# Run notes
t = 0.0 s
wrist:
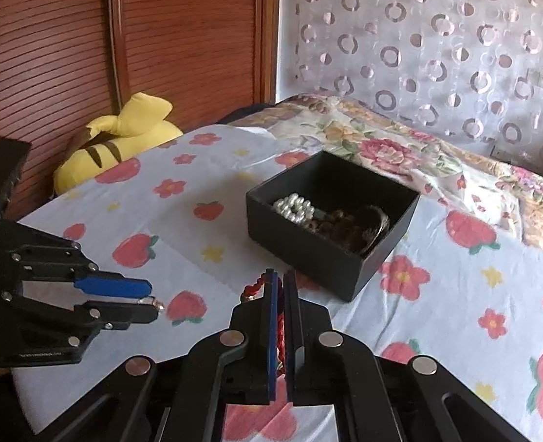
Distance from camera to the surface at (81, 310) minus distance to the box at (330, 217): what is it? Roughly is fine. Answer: -0.14 meters.
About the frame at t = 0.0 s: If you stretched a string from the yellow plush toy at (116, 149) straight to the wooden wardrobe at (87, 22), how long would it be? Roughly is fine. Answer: 0.41 meters.
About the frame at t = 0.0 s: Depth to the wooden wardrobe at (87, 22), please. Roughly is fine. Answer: 0.59 meters.
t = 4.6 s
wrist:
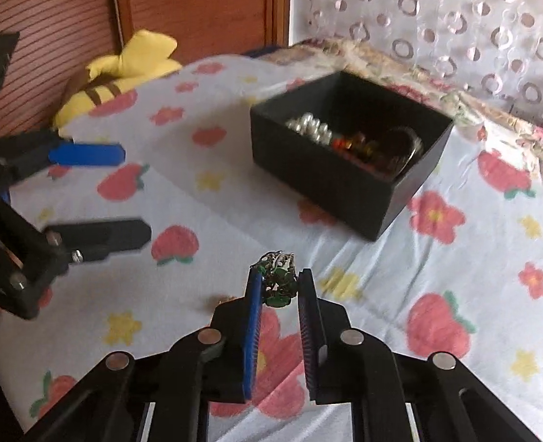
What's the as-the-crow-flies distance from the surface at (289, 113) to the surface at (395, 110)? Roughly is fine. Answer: 0.10 meters.
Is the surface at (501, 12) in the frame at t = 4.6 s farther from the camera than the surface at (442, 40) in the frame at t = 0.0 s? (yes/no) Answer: No.
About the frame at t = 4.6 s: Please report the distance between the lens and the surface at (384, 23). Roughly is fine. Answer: 1.55 meters.
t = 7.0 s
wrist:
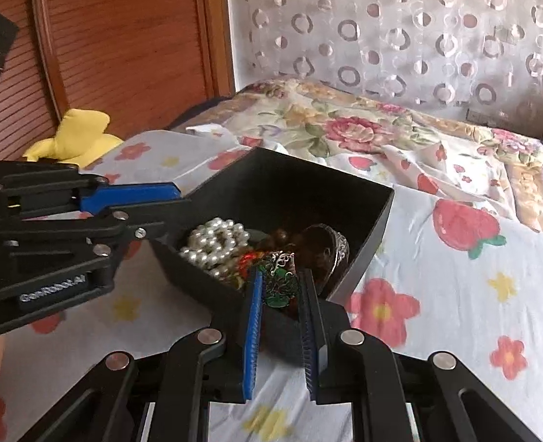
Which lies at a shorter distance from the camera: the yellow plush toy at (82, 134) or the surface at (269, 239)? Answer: The surface at (269, 239).
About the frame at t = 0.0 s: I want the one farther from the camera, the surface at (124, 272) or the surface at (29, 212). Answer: The surface at (29, 212).
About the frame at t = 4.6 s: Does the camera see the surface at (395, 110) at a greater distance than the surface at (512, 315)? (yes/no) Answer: Yes.
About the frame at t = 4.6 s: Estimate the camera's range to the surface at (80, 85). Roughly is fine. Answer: 0.52 meters.
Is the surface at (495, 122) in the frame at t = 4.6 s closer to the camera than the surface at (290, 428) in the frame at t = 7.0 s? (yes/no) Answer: No.
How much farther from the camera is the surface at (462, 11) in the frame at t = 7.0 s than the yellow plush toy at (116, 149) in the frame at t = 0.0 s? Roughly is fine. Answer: 0.48 meters.
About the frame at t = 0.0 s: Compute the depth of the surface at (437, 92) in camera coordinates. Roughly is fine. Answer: 1.60 meters.
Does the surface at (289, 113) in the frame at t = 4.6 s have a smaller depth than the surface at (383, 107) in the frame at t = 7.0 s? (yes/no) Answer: Yes.
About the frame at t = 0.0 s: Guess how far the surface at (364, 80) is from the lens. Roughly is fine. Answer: 1.85 meters.
